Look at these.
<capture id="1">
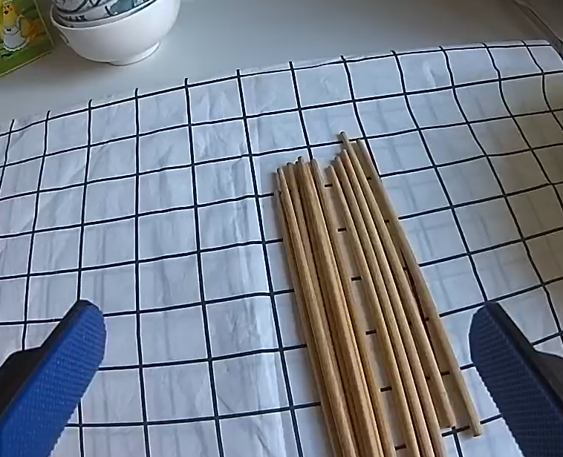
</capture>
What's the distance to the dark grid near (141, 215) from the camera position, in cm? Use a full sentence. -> Relative to the camera, the dark grid near (141, 215) sits at a depth of 33.5 centimeters.
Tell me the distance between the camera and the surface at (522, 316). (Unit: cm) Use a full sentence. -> From the viewpoint of this photo, the surface at (522, 316) is 27.6 centimeters away.
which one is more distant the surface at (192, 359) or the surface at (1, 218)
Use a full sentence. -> Of the surface at (192, 359) and the surface at (1, 218), the one with the larger depth is the surface at (1, 218).
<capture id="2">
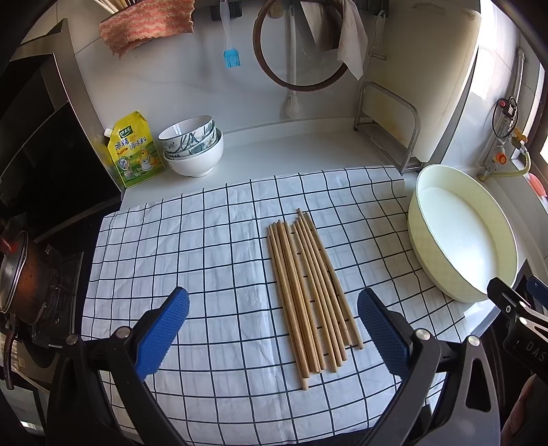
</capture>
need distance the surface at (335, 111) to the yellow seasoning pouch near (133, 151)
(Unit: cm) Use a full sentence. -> distance from the surface at (335, 111) to the yellow seasoning pouch near (133, 151) is roughly 53.2 centimeters
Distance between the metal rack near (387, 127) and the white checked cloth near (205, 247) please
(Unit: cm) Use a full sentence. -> The distance separating the metal rack near (387, 127) and the white checked cloth near (205, 247) is roughly 47.6 centimeters.
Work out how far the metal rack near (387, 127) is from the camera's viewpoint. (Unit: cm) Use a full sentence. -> The estimated depth of the metal rack near (387, 127) from the camera is 40.5 centimeters.
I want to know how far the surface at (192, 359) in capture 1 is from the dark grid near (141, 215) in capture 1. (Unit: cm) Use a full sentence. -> The distance from the surface at (192, 359) in capture 1 to the dark grid near (141, 215) in capture 1 is 11.9 centimeters.
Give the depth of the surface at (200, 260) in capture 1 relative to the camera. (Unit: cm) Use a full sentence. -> Relative to the camera, the surface at (200, 260) in capture 1 sits at a depth of 31.4 centimeters.
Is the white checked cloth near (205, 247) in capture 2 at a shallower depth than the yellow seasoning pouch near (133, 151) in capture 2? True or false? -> true
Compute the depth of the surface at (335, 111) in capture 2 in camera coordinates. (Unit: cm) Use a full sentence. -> The surface at (335, 111) in capture 2 appears at a camera distance of 48.6 centimeters.
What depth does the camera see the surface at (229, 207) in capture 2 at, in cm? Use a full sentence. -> From the lens, the surface at (229, 207) in capture 2 is about 37.1 centimeters away.
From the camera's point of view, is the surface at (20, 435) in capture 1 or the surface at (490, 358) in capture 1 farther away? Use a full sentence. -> Of the surface at (490, 358) in capture 1 and the surface at (20, 435) in capture 1, the one with the larger depth is the surface at (490, 358) in capture 1.
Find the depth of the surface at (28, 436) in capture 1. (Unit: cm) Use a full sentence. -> The surface at (28, 436) in capture 1 sits 7.2 centimeters from the camera.
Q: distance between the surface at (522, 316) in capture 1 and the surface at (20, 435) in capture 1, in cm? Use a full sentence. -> From the surface at (522, 316) in capture 1 to the surface at (20, 435) in capture 1 it is 29.7 centimeters.
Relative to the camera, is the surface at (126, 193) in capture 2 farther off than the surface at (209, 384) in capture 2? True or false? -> true
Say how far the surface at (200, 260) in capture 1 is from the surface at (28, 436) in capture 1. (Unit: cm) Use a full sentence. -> In the real scene, the surface at (200, 260) in capture 1 and the surface at (28, 436) in capture 1 are separated by 24.3 centimeters, point to point.
